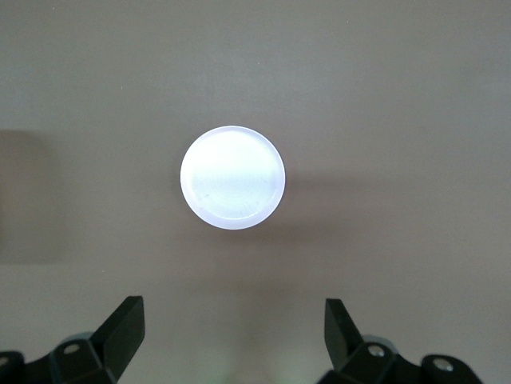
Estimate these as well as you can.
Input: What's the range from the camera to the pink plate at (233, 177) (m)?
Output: 0.555 metres
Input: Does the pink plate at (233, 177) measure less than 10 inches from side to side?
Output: yes
